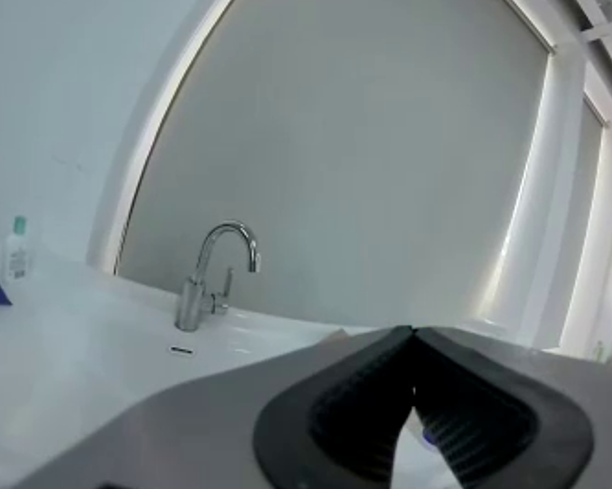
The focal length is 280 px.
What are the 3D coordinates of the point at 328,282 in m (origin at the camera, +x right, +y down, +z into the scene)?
(0.071, 0.127, 0.957)

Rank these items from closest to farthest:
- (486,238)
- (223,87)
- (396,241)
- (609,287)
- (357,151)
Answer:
(223,87)
(357,151)
(396,241)
(486,238)
(609,287)

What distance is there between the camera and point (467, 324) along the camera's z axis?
0.399 m

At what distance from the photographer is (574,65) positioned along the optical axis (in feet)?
2.938

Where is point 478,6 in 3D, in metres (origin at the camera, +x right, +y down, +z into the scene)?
(0.750, -1.170, 0.860)

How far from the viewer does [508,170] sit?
1.094 meters

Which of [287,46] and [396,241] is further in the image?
[396,241]

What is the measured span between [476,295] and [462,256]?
253 mm

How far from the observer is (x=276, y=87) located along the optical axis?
0.794m

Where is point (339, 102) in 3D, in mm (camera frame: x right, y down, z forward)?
(86, -463, 841)

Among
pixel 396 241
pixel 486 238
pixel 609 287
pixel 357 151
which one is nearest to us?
pixel 357 151

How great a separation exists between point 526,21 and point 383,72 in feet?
3.840

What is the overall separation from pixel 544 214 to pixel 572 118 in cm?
64.2

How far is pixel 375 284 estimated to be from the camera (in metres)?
1.010

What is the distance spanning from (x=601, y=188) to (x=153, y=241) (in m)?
2.797

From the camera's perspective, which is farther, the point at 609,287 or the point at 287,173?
the point at 609,287

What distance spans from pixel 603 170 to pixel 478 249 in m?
1.662

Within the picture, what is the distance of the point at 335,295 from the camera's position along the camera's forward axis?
975 millimetres

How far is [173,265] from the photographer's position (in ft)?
2.721

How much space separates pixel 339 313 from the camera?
3.253 feet

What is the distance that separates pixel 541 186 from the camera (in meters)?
1.060

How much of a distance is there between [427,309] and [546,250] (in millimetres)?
714

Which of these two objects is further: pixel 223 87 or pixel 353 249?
pixel 353 249
